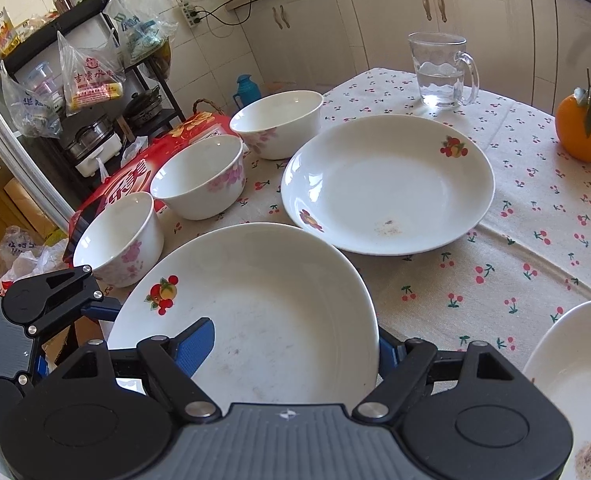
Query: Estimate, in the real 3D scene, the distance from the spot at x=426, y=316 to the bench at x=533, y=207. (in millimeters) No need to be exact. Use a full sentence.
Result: A string stretched from the spot at x=426, y=316 to the bench at x=533, y=207 would measure 152 millimetres.
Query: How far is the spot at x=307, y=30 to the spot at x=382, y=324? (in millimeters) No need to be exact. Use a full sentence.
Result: The direct distance between the spot at x=307, y=30 and the spot at x=382, y=324 works out to 1512 millimetres.
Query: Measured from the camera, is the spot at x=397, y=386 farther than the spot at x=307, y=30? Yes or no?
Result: no
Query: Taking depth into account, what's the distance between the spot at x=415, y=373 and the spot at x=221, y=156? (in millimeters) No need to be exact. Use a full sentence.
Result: A straight line from the spot at x=415, y=373 to the spot at x=221, y=156 would be 301 millimetres long.
